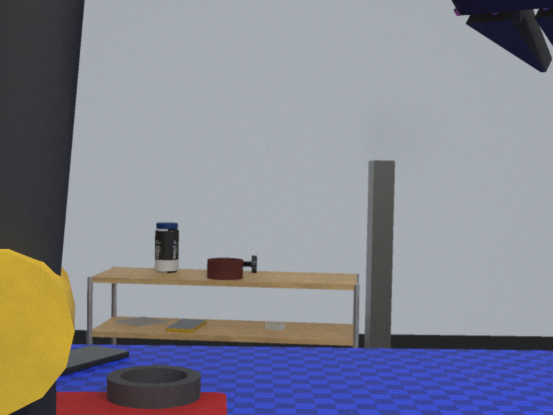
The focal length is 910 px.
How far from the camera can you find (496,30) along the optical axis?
562 mm

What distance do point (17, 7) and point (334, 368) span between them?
0.81 meters

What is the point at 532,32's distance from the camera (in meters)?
0.57

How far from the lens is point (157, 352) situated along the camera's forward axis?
127.2cm

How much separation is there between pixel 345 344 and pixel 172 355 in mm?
1074

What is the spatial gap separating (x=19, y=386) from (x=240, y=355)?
80.2 cm

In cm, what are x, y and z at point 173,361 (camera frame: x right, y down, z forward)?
(-13.8, 20.7, 121.6)

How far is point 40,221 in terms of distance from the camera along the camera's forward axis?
1.600 feet

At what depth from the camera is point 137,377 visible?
1059 millimetres

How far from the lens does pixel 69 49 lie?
495 mm

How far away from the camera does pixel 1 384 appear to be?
0.47 metres

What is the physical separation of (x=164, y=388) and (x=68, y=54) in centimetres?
55.9

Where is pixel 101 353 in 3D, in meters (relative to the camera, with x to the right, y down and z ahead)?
(-0.235, 0.196, 1.217)

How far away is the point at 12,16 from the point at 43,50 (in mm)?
23

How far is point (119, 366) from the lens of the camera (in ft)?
3.88

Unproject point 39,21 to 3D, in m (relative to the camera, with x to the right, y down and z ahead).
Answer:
(-0.125, -0.098, 0.478)

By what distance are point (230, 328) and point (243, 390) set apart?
4.387 feet

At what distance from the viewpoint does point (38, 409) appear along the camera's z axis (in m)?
0.50
